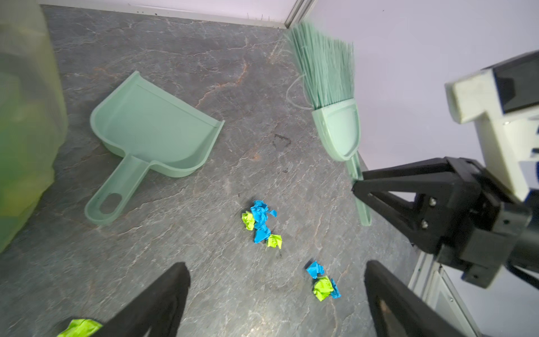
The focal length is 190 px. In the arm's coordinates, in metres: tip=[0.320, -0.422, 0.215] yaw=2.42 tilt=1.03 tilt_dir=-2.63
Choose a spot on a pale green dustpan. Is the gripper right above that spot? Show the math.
Pale green dustpan: at (154, 137)
Spot straight below the gripper: (197, 273)
Error right in the image ≈ -0.088 m
Error up in the image ≈ 0.166 m
Image right, in the arm's axes = (cos(yaw), sin(yaw)) = (cos(2.42), sin(2.42)) = (-0.751, 0.661)
Image up, in the arm's axes = (-sin(yaw), cos(yaw)) = (-0.661, -0.751)
Move = error right * image right + error up * image up = -0.088 * (-0.751, 0.661) + 0.166 * (-0.661, -0.751) = (-0.044, -0.183) m
Target = tip + move = (0.320, -0.422) + (-0.044, -0.183) = (0.276, -0.605) m
Distance to move = sqrt((-0.044)^2 + (-0.183)^2) = 0.188 m
Lined up (within 0.02 m)? 0.188 >= 0.02, so no
